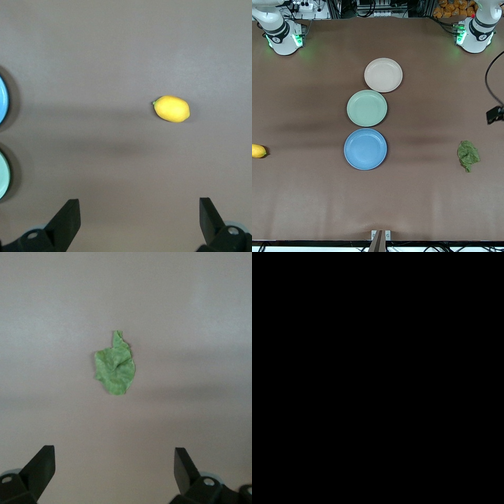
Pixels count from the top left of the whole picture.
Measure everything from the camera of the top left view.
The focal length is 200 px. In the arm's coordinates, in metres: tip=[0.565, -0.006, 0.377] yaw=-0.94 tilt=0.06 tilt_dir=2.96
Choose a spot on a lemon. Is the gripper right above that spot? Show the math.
Lemon: pixel (172, 109)
Where the gripper would land: (154, 127)
Gap right in the image ≈ 0.044 m
Gap up in the image ≈ 0.051 m
Image right, in the arm's axes = (cos(yaw), sin(yaw)) = (cos(-0.94), sin(-0.94)) = (0.590, -0.808)
Image up, in the arm's axes = (-sin(yaw), cos(yaw)) = (0.808, 0.590)
Move = gap right * image right + gap up * image up = 0.044 * (0.590, -0.808) + 0.051 * (0.808, 0.590) = (0.067, -0.005) m
Goal = tip + move = (0.565, -0.006) + (0.067, -0.005) = (0.632, -0.011) m
Distance to move = sqrt(0.067^2 + (-0.005)^2) = 0.067 m
Lined up (within 0.02 m)? 0.067 >= 0.02, so no
